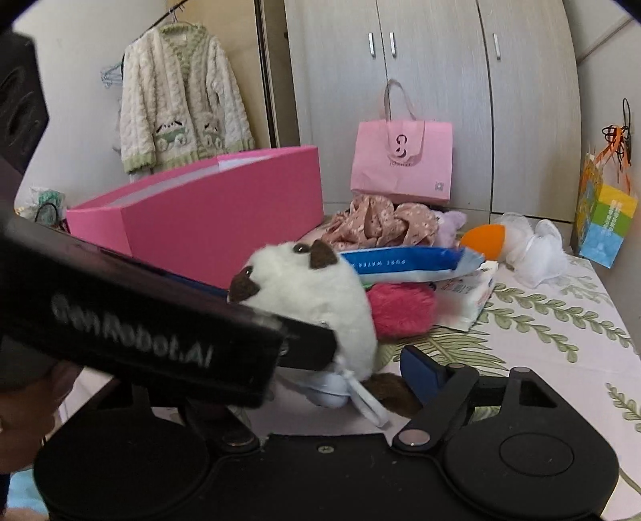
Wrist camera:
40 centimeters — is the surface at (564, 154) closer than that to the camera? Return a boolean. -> false
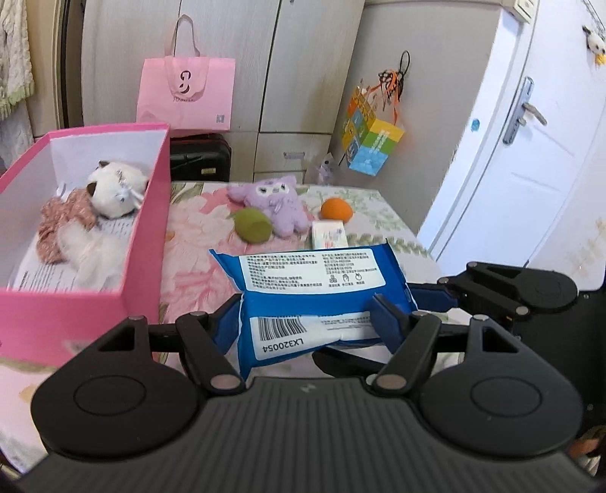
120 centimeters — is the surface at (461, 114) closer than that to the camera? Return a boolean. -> true
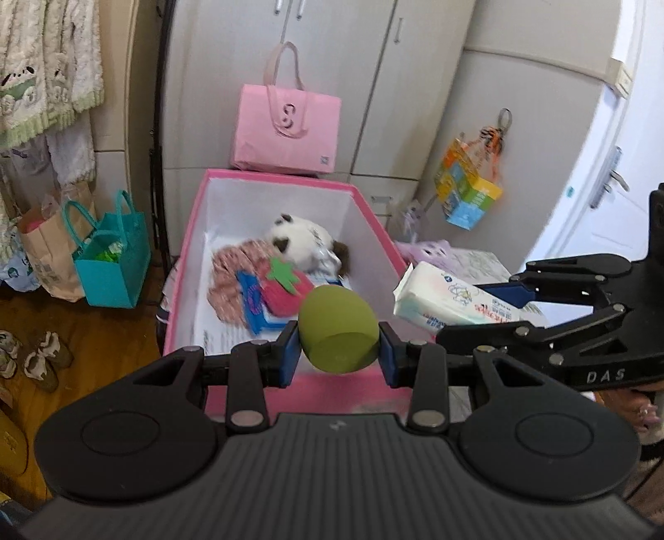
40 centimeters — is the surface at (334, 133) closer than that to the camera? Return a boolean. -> false
